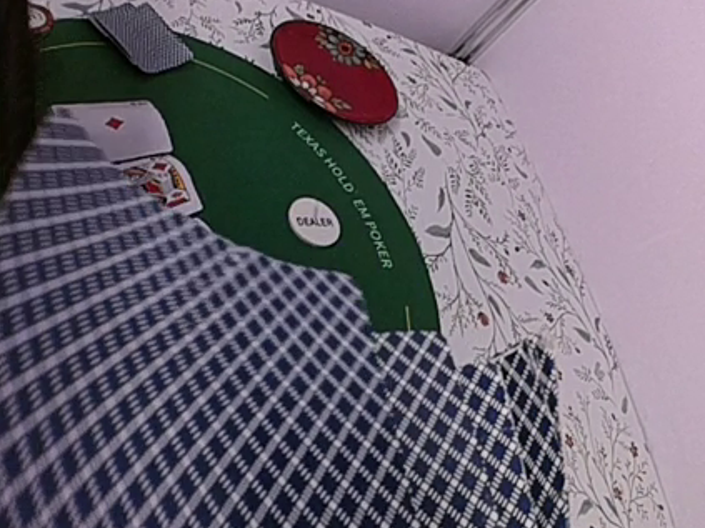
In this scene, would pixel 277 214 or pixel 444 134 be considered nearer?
pixel 277 214

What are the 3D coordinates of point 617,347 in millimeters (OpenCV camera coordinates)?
(326, 101, 640)

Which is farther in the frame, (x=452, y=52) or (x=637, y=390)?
(x=452, y=52)

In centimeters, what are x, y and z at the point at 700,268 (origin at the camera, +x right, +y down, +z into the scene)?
(39.5, 0.1, 56.1)

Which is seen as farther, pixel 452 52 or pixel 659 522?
pixel 452 52

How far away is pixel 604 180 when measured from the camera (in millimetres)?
676

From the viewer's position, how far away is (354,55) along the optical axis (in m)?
0.628

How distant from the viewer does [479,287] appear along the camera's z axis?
54.9 centimetres

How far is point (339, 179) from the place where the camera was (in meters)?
0.514

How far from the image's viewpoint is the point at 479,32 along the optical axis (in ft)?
2.748

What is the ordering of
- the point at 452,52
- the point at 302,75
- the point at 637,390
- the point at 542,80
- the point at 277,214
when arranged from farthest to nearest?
the point at 452,52, the point at 542,80, the point at 637,390, the point at 302,75, the point at 277,214

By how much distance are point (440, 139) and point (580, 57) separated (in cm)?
25.6

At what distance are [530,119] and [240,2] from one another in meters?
0.436

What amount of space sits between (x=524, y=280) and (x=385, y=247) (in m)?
0.192

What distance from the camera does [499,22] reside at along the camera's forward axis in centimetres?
81.5

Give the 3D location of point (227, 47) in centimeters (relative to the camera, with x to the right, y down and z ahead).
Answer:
(-12.6, -21.6, 53.0)

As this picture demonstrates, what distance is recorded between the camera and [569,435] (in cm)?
51.2

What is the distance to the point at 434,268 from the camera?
52.5cm

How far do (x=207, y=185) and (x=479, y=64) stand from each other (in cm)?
60.1

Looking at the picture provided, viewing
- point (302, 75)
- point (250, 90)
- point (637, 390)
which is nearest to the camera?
point (250, 90)

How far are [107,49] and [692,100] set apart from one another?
63.1 centimetres

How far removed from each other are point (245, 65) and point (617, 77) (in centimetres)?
47.3

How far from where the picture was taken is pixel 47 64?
394 mm
